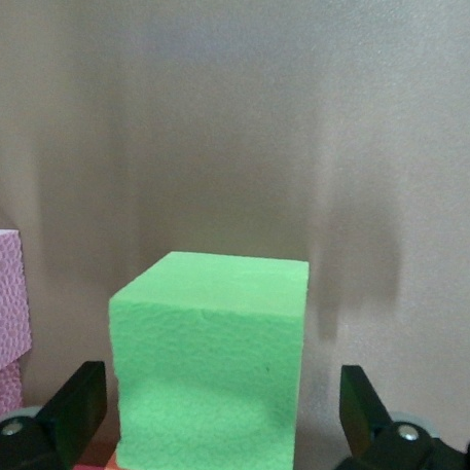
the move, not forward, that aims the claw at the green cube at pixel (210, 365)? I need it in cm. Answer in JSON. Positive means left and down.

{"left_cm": 0, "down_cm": -3}

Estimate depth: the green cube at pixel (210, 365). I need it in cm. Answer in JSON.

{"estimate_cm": 11}

